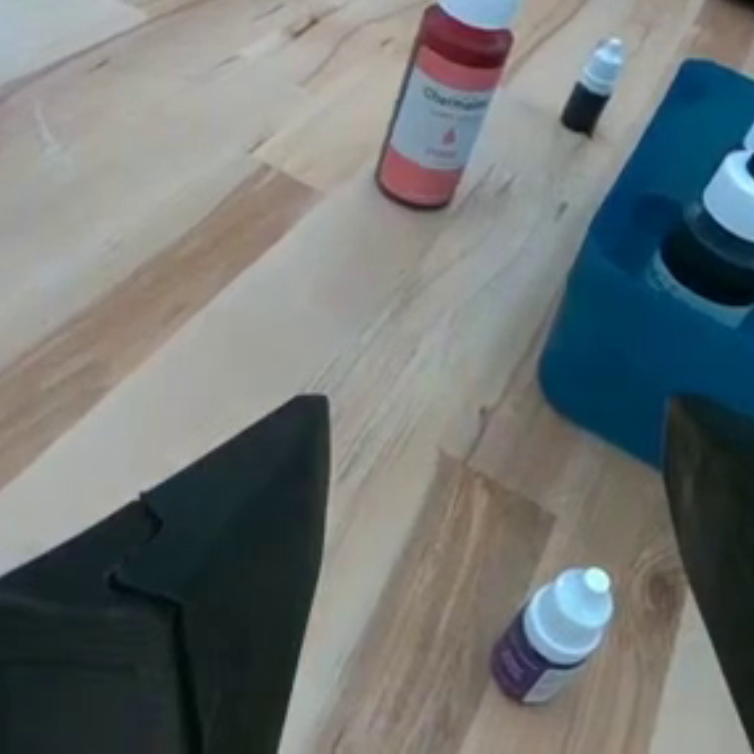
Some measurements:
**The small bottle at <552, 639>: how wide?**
0.017 m

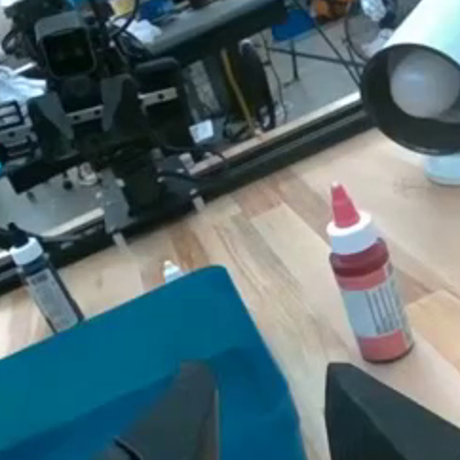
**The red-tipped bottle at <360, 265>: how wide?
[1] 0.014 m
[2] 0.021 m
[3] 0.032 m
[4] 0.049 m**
3

